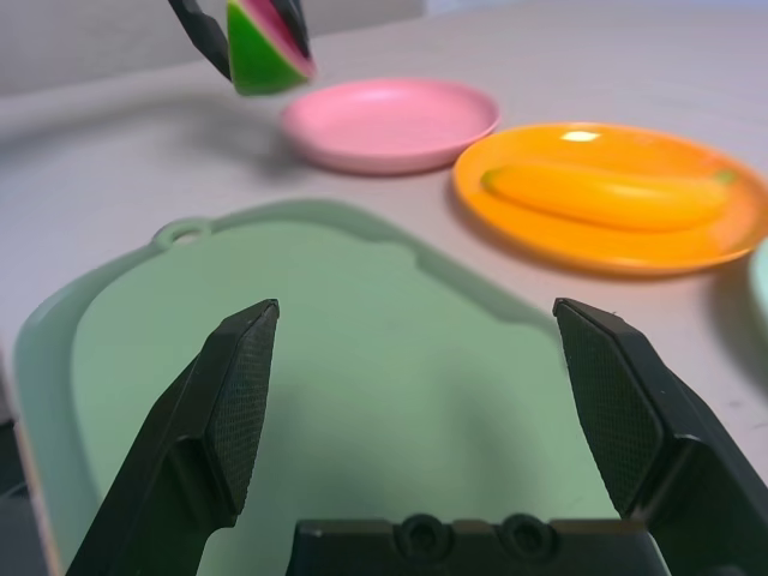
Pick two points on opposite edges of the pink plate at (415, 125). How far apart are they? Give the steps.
Physical size: about 18.2 cm
Edge pixels: (285, 131), (497, 122)
Size in pixels = sqrt((497 - 285)^2 + (131 - 122)^2) = 212 px
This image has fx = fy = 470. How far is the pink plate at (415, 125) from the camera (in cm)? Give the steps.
Depth = focal length * physical size / size in pixels = 470 * 18.2 / 212 = 40.3 cm
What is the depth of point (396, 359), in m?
0.22
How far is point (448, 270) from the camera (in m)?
0.27
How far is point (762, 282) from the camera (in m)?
0.22
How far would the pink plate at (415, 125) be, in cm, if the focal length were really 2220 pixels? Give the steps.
Depth = focal length * physical size / size in pixels = 2220 * 18.2 / 212 = 190.6 cm
